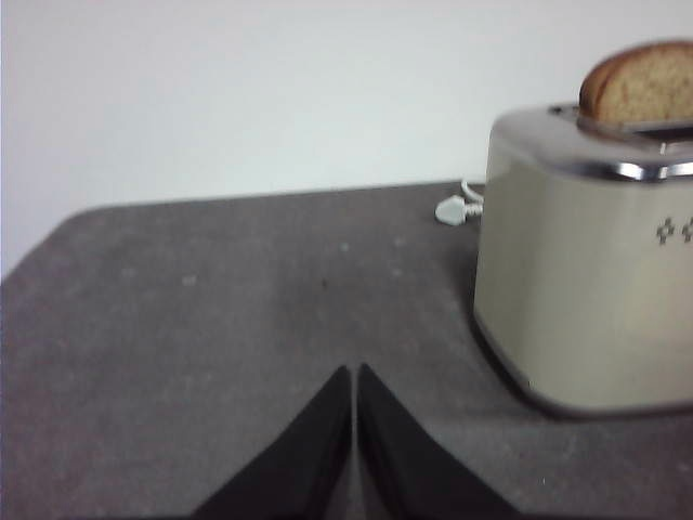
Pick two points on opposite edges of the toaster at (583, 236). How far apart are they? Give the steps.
Real size ≈ 18.9 cm
Opposite edges: (583, 117), (583, 413)
Apparent size = 413 − 117 = 296 px
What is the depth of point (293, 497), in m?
0.07
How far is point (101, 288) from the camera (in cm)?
51.8
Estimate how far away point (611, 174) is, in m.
0.24
